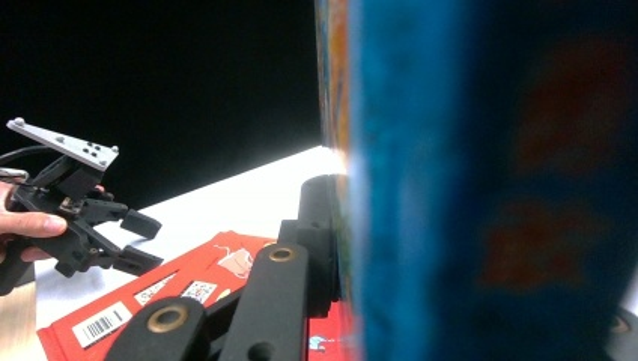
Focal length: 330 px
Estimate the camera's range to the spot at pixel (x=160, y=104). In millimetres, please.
About 1068 mm
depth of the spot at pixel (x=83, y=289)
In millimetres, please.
About 318 mm
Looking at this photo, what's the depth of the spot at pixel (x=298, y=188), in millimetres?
About 482 mm
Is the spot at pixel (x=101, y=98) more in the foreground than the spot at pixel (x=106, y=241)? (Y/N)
N
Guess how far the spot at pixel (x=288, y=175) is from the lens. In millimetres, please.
About 528 mm
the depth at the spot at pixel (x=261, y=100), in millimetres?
About 1318 mm
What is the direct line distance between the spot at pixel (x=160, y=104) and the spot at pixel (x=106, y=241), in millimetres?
About 900 mm
